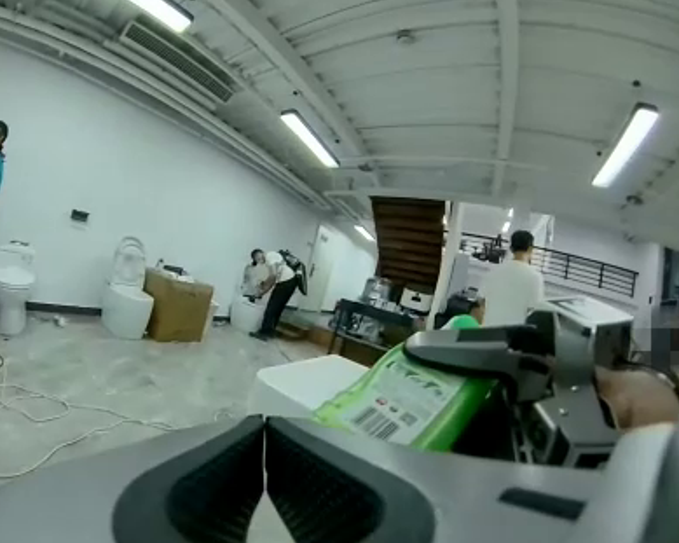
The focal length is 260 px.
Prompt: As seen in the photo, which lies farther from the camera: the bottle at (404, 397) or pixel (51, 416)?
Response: Pixel (51, 416)

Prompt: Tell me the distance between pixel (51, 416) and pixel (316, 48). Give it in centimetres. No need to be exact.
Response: About 325 centimetres

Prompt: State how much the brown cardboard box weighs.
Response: The photo can't show the box's weight, so I can't tell.

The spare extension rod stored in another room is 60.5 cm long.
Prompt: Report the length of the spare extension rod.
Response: The spare extension rod is 60.5 cm long.

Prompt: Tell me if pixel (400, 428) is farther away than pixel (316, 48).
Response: No

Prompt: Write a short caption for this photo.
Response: Gripper view of a room with toilets

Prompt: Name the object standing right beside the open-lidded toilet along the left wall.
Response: a brown cardboard box

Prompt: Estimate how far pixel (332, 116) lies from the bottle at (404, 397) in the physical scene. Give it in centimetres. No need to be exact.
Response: About 307 centimetres

